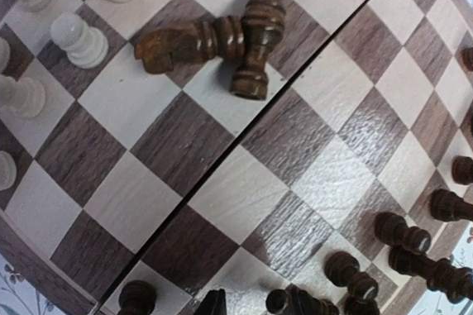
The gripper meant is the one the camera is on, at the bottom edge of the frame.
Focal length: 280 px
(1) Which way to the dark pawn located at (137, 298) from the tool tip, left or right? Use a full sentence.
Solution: To center on the dark pawn located at (137, 298), the arm must translate left.
